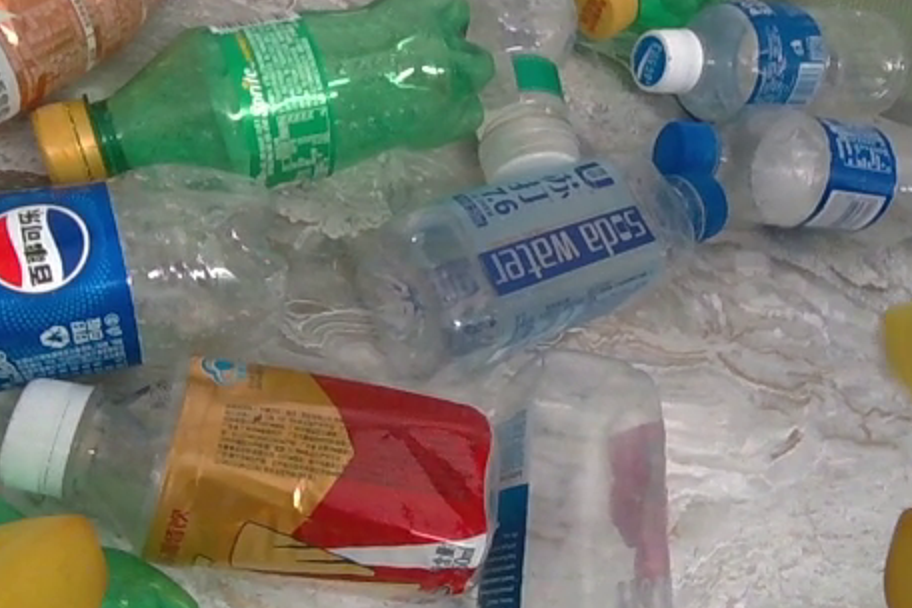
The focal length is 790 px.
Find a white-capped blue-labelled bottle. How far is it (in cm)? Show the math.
Position in the image: (833, 63)
Edges: (769, 2), (769, 104)
Size in the image = 104 − 2 = 102 px
Actual size ≈ 5.1 cm
Depth = focal length × actual size ÷ size in the image = 790 × 5.1 ÷ 102 = 39.5 cm
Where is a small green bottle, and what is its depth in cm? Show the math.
Position in the image: (303, 97)
Edges: (38, 142), (493, 61)
Size in the image = √((493 − 38)² + (142 − 61)²) = 462 px
Actual size ≈ 16.0 cm
Depth = focal length × actual size ÷ size in the image = 790 × 16.0 ÷ 462 = 27.4 cm
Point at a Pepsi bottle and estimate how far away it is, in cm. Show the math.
Position in the image: (5, 291)
Edges: (49, 188), (62, 376)
Size in the image = √((62 − 49)² + (376 − 188)²) = 188 px
Actual size ≈ 5.2 cm
Depth = focal length × actual size ÷ size in the image = 790 × 5.2 ÷ 188 = 21.9 cm
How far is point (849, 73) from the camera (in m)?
0.410
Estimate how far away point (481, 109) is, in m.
0.318
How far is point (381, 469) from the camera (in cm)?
21.6
